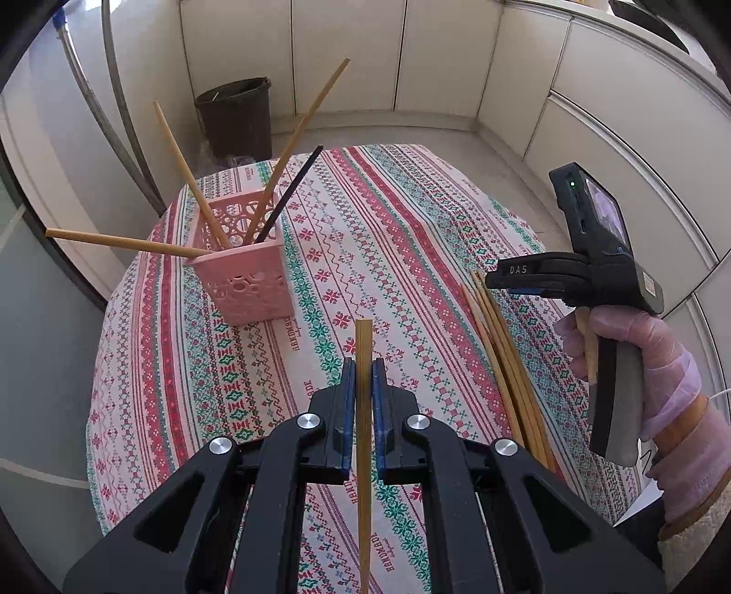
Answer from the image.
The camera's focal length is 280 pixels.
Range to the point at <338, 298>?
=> 0.283 m
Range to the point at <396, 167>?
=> 0.410 m
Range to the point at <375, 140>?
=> 0.994 m
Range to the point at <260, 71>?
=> 0.731 m
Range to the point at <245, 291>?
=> 0.216 m
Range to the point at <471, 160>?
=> 0.975 m
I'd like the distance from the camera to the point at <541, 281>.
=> 0.176 m
